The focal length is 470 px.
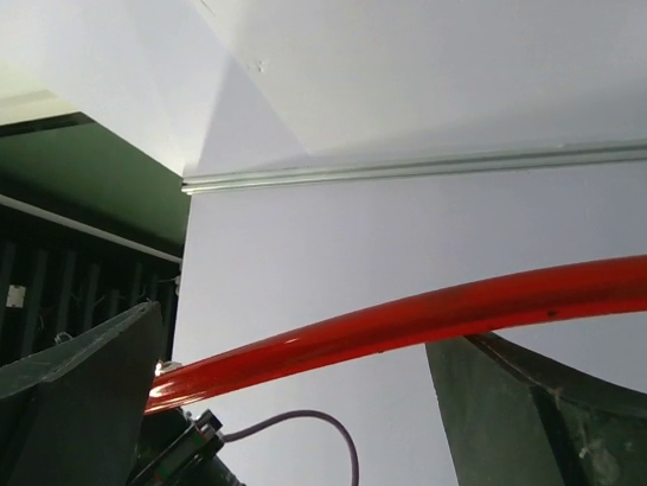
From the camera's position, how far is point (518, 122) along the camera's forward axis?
766 mm

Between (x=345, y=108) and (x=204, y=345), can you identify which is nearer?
(x=345, y=108)

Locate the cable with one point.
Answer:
(426,313)

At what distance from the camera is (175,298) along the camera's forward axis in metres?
2.932

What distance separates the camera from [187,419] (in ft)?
0.790

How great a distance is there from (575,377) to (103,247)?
263.7 centimetres

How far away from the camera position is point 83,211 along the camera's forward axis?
87.35 inches

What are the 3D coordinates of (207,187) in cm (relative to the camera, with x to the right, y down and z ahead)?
(-28.3, -13.4, 113.2)

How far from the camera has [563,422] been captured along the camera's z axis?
0.242 ft

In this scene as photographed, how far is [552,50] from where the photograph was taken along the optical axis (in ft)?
1.929

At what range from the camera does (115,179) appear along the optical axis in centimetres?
182.3

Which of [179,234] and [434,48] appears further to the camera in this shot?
[179,234]

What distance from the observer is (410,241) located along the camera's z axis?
0.912 meters

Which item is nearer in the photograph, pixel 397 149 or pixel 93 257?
pixel 397 149

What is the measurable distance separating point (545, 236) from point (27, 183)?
6.473ft

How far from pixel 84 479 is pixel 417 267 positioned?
83.5 centimetres

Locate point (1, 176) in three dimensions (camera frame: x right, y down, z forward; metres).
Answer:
(-1.319, -0.276, 1.836)

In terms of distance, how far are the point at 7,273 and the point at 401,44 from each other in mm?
1938
